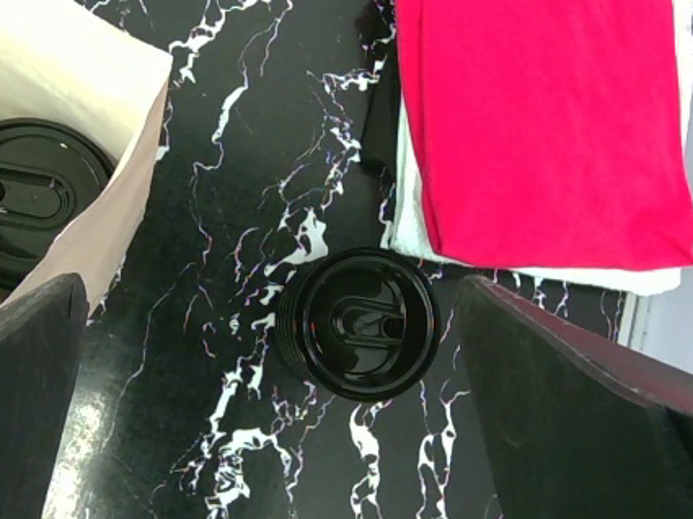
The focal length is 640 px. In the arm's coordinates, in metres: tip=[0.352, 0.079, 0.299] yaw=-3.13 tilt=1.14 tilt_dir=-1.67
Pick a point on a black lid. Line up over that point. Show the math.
Black lid: at (18, 177)
Going straight down, the gripper lands at: (174, 345)
Gap right in the picture: about -0.084 m
Gap up in the picture: about 0.071 m
Picture right, in the arm's axes = (cos(yaw), sin(yaw)) = (cos(-3.13), sin(-3.13)) = (-1.000, -0.012)
Picture up, in the arm's axes = (-sin(yaw), cos(yaw)) = (0.012, -1.000)
Move = gap right * picture right + gap up * picture up = -0.084 * (-1.000, -0.012) + 0.071 * (0.012, -1.000) = (0.085, -0.070) m
Goal = tip + move = (0.352, 0.079) + (0.085, -0.070) = (0.437, 0.009) m
Distance to move = sqrt(0.085^2 + (-0.070)^2) = 0.110 m
Lined up before the move (within 0.02 m)? 0.110 >= 0.02, so no
